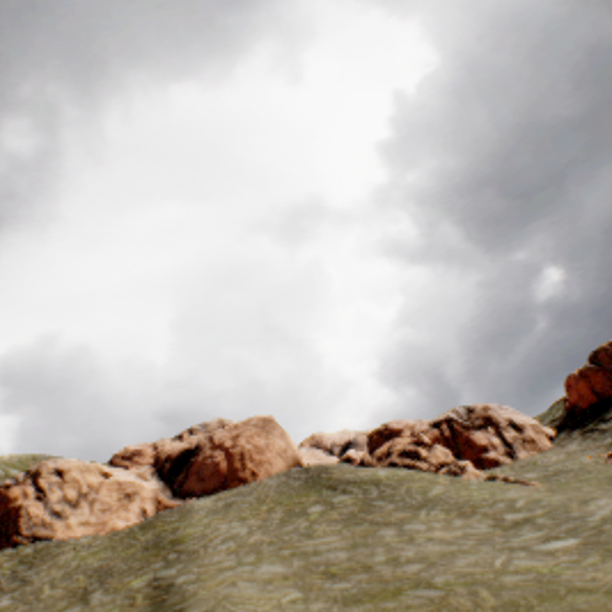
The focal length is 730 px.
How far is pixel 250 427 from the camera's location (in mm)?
53205

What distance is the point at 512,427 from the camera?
50224 mm

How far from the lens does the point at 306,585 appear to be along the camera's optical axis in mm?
23520

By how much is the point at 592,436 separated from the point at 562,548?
24401 mm

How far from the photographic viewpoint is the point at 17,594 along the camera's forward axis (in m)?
34.8

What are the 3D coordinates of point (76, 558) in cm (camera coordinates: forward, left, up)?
(3937, 1223, -1349)

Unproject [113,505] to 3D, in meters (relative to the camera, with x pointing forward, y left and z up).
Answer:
(49.40, 12.91, -13.41)

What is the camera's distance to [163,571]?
30207mm

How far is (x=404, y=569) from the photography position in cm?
2392

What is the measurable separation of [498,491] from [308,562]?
38.2 ft

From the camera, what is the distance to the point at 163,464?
5441cm

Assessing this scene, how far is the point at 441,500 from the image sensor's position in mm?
33532

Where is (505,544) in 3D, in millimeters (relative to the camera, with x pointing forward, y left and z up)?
(25834, -6974, -8362)

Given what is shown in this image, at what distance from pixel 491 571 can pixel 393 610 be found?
13.0 feet

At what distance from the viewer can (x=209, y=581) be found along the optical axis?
1044 inches

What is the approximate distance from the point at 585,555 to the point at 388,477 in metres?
16.6
